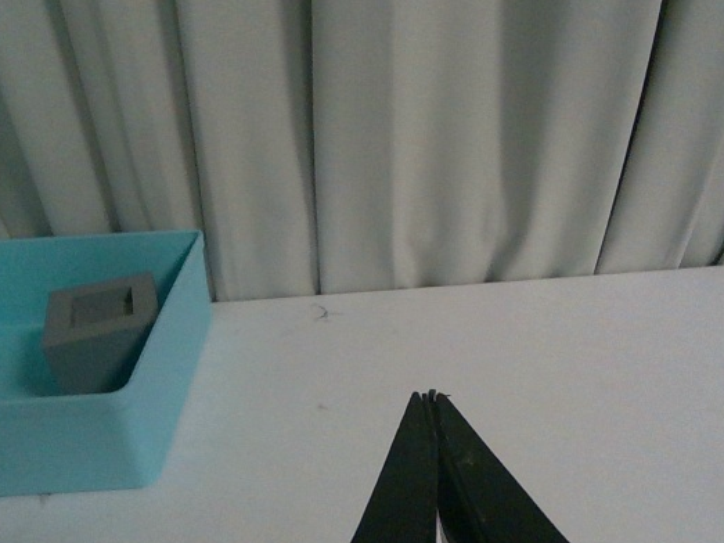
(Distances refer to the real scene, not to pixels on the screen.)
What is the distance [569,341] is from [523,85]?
0.258 m

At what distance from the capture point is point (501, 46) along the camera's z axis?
0.519m

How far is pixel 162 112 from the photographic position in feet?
1.641

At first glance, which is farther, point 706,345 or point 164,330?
point 706,345

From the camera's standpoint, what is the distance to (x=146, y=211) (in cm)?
55.3

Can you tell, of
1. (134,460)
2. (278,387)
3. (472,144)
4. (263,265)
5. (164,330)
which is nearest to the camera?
(134,460)

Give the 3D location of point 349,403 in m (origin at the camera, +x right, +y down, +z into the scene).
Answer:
(-0.011, 0.119, 0.493)

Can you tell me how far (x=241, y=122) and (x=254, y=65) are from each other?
2.06 inches

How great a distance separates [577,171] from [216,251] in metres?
0.388

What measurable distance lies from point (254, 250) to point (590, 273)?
1.292ft

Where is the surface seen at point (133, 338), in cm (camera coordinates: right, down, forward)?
(-19.2, 5.7, 46.1)

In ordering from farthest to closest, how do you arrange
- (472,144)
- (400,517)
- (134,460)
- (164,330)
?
(472,144)
(164,330)
(134,460)
(400,517)

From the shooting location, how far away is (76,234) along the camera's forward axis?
55.9 cm

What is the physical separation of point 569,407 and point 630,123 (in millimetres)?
287

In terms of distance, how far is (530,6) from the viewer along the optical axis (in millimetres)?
495

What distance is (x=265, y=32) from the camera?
483mm

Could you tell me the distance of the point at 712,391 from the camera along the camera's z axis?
49.1 centimetres

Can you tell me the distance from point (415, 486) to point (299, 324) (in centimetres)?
52.6

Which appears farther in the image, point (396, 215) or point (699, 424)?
point (396, 215)

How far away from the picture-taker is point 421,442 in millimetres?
82

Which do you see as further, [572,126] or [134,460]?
[572,126]

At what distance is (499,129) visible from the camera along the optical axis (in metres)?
0.563

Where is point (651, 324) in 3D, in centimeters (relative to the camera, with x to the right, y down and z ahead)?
(30.3, 5.6, 57.4)
